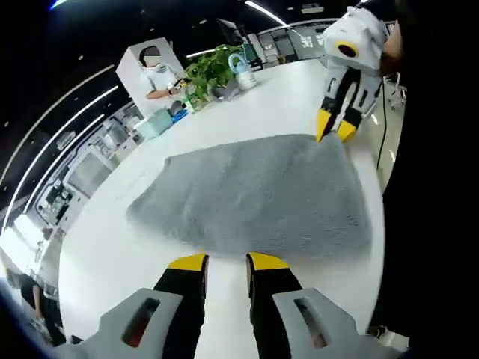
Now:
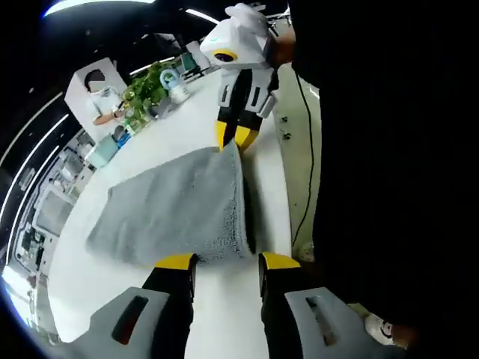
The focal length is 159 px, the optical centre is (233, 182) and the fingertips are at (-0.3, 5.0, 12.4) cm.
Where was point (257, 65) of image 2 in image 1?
[369, 70]
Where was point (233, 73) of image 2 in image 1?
[340, 68]
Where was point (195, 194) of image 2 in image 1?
[294, 175]
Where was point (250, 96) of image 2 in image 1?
[357, 96]
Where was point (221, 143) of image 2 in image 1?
[320, 133]
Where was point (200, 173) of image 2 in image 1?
[301, 157]
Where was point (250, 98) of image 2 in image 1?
[357, 98]
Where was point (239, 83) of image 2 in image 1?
[345, 79]
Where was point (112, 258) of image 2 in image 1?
[163, 233]
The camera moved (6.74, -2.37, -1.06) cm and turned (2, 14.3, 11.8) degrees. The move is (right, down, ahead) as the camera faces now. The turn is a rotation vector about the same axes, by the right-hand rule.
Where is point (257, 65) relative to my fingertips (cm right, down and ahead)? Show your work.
Same point in image 1: (369, 70)
Lens distortion: too large to triangulate
Estimated depth: about 15.0 cm
Right of the camera: about 2.9 cm
Down from the camera: about -13.9 cm
From the fingertips = (right, down, depth) - fingertips = (2.9, -13.9, 15.0) - (-0.3, 5.0, 12.4) = (3.2, -18.9, 2.6) cm
Would closing now pinch that exact spot? no
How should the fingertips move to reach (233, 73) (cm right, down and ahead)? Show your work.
Same point in image 1: (340, 68)
Lens distortion: too large to triangulate
Estimated depth: about 18.4 cm
Right of the camera: about 0.0 cm
Down from the camera: about -15.2 cm
From the fingertips = (right, down, depth) - fingertips = (0.0, -15.2, 18.4) - (-0.3, 5.0, 12.4) = (0.3, -20.2, 6.0) cm
Would closing now pinch that exact spot? no
